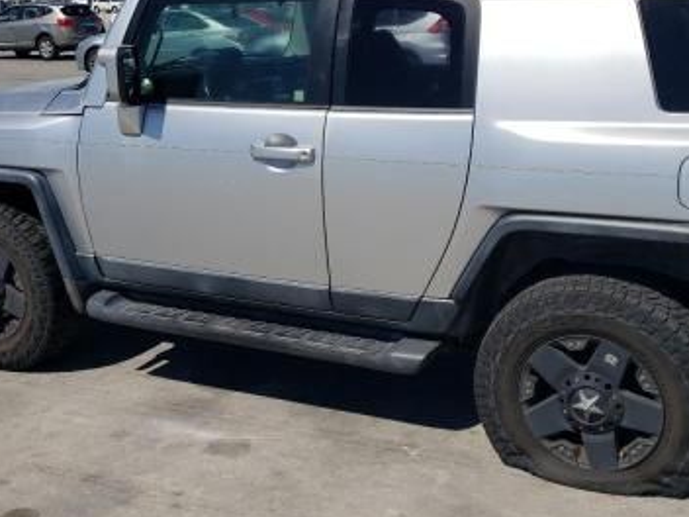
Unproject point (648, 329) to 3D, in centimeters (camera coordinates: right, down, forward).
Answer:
(96, 23, 316)

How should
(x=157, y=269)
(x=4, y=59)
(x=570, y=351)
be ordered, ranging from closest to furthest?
(x=570, y=351)
(x=157, y=269)
(x=4, y=59)

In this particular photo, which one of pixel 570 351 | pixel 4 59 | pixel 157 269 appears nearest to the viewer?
pixel 570 351

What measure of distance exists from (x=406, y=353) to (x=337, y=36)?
117 centimetres

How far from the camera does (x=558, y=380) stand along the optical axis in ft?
11.1

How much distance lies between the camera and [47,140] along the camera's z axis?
4297 millimetres

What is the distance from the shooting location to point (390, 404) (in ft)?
14.0

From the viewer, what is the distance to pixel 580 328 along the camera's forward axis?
327 cm

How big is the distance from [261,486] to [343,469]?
1.01ft

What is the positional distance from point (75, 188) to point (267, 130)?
100 cm

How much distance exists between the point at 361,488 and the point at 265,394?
0.97 m

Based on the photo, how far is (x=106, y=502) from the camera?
140 inches

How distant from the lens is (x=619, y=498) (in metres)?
3.41

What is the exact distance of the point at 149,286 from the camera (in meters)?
4.25

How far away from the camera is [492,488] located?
11.5 feet

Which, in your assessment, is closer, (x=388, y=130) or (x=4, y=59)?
(x=388, y=130)

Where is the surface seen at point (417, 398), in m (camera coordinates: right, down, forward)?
(0.31, 0.59, 4.33)

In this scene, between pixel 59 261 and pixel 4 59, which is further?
pixel 4 59

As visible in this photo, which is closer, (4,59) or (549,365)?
(549,365)

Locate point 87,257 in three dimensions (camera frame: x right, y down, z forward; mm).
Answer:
(-1080, -8, 4349)

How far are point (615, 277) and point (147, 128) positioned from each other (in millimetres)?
1906

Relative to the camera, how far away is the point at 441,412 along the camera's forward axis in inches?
165

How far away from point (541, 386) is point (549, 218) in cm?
62
